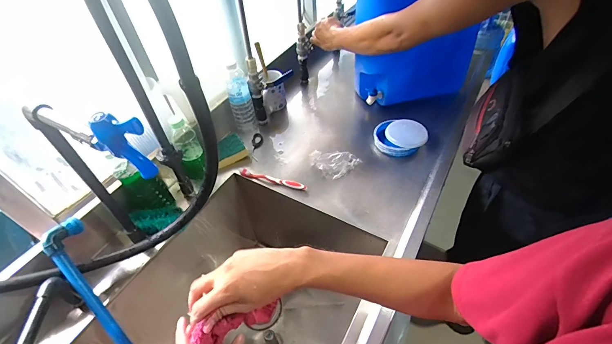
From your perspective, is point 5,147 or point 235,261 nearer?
point 235,261

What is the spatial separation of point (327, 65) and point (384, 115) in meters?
0.462

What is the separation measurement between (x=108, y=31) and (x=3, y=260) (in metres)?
1.087

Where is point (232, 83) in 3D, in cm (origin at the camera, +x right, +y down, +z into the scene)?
(-19.1, -23.0, 82.1)

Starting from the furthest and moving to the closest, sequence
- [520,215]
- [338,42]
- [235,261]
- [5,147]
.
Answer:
[338,42], [520,215], [5,147], [235,261]

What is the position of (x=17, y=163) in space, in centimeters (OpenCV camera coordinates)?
(-56.5, -1.7, 61.7)

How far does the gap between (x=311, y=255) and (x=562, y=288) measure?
24.8 centimetres

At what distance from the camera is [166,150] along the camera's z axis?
2.119 feet

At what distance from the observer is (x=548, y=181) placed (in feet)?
2.131

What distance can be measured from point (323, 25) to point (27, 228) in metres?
0.865

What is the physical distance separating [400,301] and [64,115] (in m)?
0.715

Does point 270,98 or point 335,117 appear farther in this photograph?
point 335,117

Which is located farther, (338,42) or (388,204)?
(338,42)

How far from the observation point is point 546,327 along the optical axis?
0.253m

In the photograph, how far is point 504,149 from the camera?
24.61 inches

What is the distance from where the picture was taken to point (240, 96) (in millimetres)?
825

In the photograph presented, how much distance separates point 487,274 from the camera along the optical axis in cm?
33.3

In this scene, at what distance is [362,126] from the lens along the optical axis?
950 millimetres

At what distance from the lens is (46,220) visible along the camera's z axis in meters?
0.690

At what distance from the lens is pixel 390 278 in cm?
39.4

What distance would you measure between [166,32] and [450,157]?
68.9 centimetres

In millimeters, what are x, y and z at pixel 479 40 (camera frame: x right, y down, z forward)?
(1246, -946, 2269)

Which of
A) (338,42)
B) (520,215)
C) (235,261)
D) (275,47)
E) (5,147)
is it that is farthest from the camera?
(275,47)
